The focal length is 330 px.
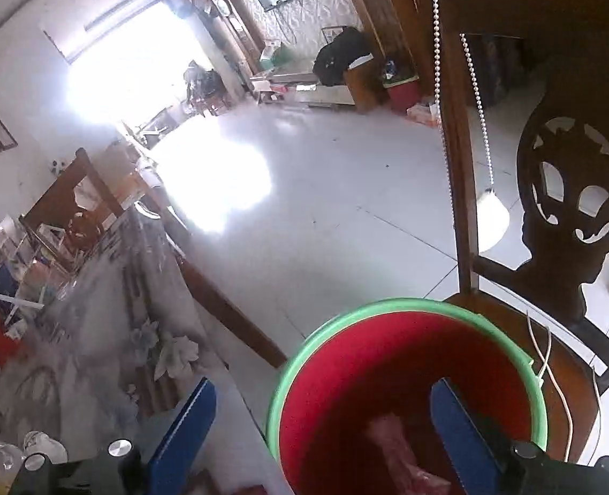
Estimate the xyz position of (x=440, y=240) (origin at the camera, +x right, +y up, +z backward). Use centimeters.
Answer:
(53.6, 4.1, -123.2)

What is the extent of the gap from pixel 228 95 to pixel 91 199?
400.3 centimetres

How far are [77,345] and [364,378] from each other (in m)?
0.43

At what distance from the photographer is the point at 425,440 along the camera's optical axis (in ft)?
1.15

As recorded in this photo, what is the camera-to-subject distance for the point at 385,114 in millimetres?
2210

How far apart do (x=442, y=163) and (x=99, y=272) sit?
1574mm

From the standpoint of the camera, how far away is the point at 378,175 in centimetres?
170.6

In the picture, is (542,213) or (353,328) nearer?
(353,328)

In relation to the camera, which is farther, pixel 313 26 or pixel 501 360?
pixel 313 26

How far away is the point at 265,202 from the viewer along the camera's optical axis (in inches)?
79.44

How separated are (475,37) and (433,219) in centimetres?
131.3

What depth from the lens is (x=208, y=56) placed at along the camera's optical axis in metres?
4.17

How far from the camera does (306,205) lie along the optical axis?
1783 millimetres

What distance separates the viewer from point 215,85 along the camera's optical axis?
4391 millimetres

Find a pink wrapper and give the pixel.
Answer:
[411, 476]

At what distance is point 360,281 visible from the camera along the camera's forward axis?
4.146 feet

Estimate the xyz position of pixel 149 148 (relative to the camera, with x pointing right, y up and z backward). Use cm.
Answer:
(-241.4, 162.1, -462.1)

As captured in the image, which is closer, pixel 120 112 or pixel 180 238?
pixel 180 238
